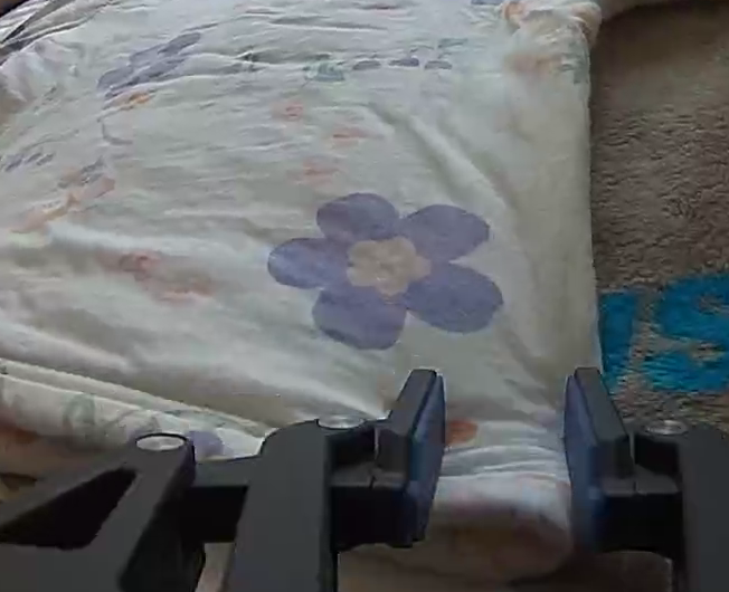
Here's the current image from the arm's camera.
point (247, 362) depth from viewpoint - 0.178m.
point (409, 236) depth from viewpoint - 0.195m.
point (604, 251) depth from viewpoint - 0.181m.
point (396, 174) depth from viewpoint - 0.215m.
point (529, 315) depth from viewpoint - 0.165m.
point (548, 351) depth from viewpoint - 0.157m.
